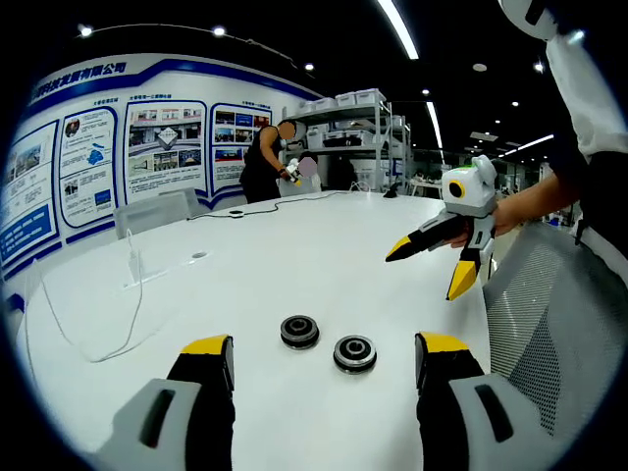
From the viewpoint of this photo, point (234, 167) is 217 centimeters away.
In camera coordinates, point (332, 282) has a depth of 35 centimeters.
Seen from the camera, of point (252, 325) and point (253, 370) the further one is point (252, 325).
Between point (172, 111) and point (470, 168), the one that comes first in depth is point (470, 168).
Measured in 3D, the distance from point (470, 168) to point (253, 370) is 35 centimeters.
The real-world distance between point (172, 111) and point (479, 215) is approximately 236 centimeters.
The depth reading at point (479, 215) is 21 centimeters.
